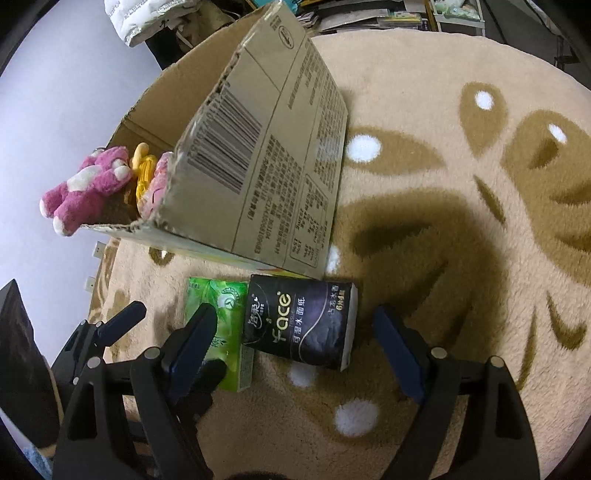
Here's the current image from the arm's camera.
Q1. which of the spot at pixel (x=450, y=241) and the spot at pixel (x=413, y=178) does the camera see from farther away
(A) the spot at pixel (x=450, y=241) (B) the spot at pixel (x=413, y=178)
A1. B

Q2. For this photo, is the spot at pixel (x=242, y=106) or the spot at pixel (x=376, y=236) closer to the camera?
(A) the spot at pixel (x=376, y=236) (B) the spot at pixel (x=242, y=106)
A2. B

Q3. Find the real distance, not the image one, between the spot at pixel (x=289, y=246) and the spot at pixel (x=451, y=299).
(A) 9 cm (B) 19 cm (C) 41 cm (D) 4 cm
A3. A

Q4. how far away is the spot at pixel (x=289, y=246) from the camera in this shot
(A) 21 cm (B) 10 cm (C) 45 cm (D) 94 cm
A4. B

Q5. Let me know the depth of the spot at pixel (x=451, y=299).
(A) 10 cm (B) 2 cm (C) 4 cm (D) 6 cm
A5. A

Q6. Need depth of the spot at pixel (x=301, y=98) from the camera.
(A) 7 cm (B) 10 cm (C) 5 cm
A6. B

